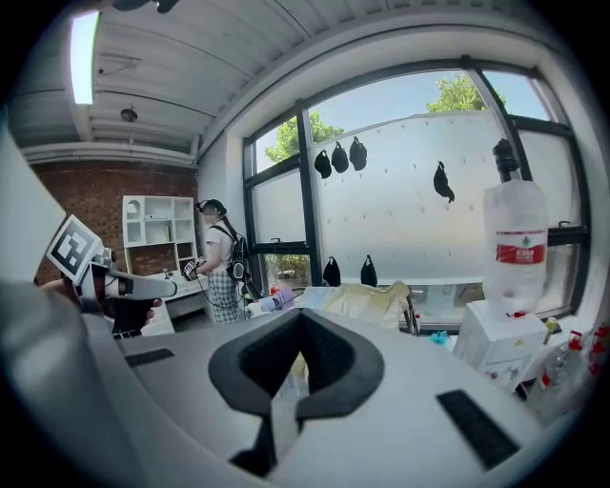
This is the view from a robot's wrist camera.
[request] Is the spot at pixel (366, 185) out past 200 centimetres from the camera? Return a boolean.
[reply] false
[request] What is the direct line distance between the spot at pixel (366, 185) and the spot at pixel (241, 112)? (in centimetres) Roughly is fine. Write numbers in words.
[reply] one hundred sixty-three centimetres
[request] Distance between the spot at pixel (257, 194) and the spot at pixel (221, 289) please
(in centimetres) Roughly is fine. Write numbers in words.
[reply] one hundred twelve centimetres
